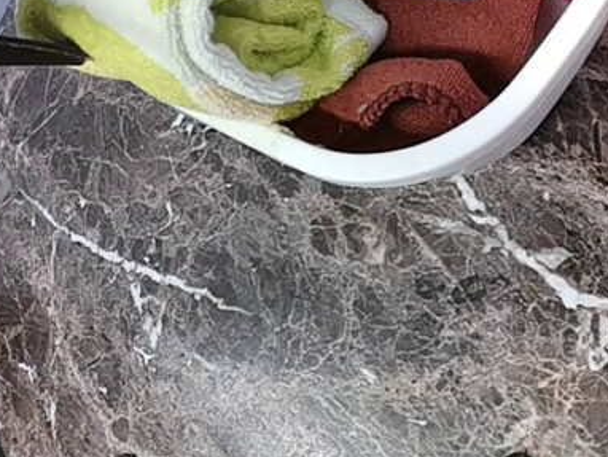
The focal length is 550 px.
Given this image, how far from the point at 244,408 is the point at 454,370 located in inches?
4.20

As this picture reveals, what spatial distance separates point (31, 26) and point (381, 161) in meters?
0.15

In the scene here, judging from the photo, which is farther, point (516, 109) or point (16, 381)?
point (16, 381)

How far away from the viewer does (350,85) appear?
172mm

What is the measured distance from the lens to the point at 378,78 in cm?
16.5

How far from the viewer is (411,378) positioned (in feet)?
0.71

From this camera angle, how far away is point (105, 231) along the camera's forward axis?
343mm

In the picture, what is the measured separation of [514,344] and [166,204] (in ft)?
0.69

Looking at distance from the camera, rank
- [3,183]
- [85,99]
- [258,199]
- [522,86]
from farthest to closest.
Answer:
[3,183] > [85,99] > [258,199] > [522,86]

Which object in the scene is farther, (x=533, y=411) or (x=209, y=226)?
(x=209, y=226)

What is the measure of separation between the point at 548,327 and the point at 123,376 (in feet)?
0.78

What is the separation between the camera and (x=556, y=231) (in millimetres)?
195

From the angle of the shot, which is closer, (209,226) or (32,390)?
(209,226)

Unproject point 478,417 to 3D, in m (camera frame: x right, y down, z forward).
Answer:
(0.067, 0.074, 0.197)

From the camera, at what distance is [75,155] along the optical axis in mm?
384

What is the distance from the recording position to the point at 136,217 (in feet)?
1.07

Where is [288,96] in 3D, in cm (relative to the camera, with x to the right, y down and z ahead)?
(-0.4, -3.8, 15.4)

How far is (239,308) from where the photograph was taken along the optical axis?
0.27 m

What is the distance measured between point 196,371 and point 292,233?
9.1cm

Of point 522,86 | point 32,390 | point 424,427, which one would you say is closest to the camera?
point 522,86

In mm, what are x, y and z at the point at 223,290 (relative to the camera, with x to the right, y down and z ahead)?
(-41, 32, 278)

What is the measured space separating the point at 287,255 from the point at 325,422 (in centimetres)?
8.0

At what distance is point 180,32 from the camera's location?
132 mm
